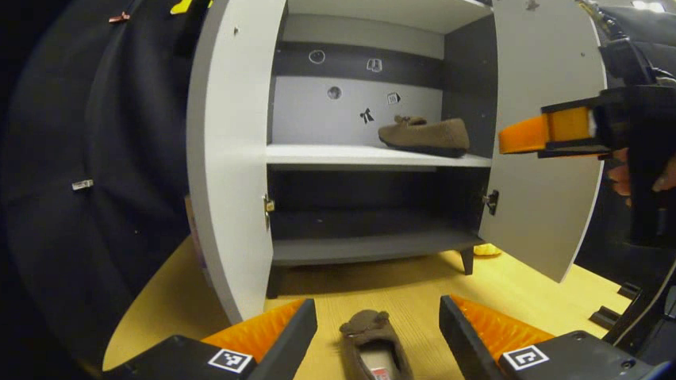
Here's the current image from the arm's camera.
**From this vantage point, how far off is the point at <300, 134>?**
Approx. 66.9 centimeters.

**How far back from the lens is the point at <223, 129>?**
Approx. 19.3 centimeters.

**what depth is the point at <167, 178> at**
Approx. 80.7 centimeters.

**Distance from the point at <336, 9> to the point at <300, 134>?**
Approx. 41.7 centimeters.

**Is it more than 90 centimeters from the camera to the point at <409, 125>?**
No.

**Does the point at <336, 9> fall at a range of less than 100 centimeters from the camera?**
Yes.

